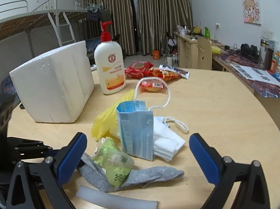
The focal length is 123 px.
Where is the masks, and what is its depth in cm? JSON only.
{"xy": [137, 130], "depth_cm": 14.4}
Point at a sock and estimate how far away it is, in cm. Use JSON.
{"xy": [157, 176], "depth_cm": 11.6}
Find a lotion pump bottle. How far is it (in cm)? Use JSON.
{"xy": [110, 66], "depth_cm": 30.4}
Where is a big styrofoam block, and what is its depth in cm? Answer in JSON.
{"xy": [53, 86], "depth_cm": 19.7}
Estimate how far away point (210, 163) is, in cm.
6.8
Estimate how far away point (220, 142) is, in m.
0.178
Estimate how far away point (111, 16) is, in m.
2.946
